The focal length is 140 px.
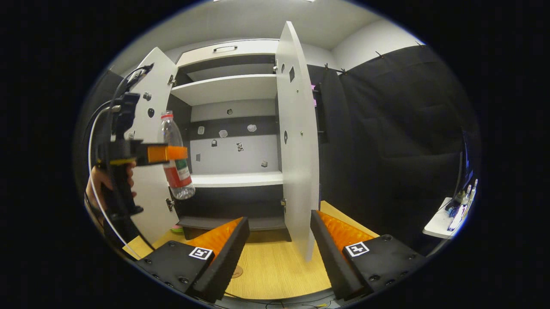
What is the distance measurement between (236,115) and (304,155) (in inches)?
24.11

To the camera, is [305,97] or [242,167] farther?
[242,167]

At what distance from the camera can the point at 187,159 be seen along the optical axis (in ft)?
2.15

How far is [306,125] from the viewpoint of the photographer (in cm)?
24.6

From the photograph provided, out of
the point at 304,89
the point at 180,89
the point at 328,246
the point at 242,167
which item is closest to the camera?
the point at 328,246

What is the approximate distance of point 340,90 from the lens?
3.181 ft

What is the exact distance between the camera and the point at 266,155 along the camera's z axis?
0.78m

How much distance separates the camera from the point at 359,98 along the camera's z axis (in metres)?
0.92

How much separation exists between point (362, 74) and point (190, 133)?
1.45 metres

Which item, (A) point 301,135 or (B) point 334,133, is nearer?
(A) point 301,135

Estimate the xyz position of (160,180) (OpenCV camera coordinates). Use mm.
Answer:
(-436, 96, 378)

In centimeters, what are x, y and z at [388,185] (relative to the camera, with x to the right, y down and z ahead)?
(85.6, 23.4, 76.9)

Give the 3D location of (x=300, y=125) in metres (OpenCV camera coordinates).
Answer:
(0.053, -0.078, 0.276)

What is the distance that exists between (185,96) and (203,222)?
2.223ft

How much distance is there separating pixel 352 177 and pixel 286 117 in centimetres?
92.4

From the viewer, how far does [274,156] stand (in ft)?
2.56

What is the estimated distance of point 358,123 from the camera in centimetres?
96.9

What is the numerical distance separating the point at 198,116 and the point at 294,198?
729 mm

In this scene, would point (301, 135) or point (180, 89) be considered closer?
point (301, 135)

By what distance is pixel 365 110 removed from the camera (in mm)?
891

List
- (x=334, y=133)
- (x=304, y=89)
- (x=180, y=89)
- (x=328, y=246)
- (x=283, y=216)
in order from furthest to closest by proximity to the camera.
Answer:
1. (x=334, y=133)
2. (x=283, y=216)
3. (x=180, y=89)
4. (x=304, y=89)
5. (x=328, y=246)

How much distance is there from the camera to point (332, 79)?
961 millimetres

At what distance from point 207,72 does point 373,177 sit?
1389mm
